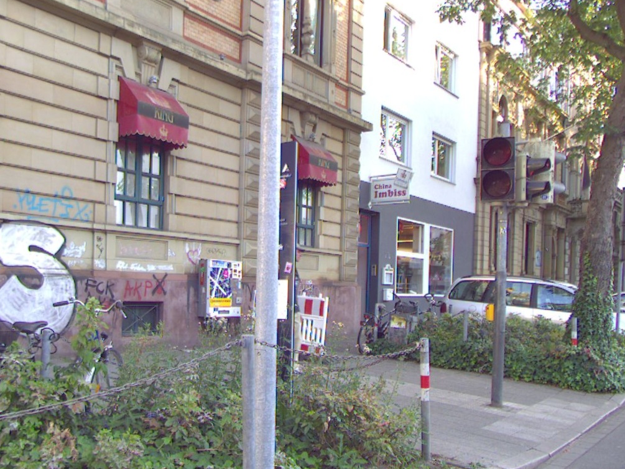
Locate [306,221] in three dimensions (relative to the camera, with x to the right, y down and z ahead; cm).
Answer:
(-17, -28, 1442)

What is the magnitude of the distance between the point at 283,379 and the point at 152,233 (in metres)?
5.20

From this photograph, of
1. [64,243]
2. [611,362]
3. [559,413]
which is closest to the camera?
[559,413]

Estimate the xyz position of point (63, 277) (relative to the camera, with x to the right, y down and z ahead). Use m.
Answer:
(-3.70, 0.60, 8.72)

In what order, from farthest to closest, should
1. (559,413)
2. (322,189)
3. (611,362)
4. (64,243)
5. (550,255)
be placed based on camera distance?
(550,255) > (322,189) > (611,362) > (64,243) > (559,413)

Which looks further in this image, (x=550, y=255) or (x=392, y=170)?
(x=550, y=255)

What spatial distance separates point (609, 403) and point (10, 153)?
8.79 meters

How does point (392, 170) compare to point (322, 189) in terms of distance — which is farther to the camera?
point (392, 170)

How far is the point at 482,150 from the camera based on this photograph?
7.96m

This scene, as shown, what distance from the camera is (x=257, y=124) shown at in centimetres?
376

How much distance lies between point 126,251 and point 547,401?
655 centimetres

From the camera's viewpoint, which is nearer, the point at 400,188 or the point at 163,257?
the point at 163,257

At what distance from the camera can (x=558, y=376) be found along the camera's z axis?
31.7 ft

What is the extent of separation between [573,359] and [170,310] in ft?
21.1

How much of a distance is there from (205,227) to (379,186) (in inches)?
253

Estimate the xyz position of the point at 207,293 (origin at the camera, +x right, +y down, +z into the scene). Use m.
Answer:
(-1.94, 1.03, 11.06)

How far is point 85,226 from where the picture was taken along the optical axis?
919 cm

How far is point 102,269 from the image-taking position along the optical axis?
934 cm

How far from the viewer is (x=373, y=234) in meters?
17.2

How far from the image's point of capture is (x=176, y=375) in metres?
4.49

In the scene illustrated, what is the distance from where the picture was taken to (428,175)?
794 inches

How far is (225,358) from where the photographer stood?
16.9ft

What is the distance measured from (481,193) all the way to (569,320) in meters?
3.24
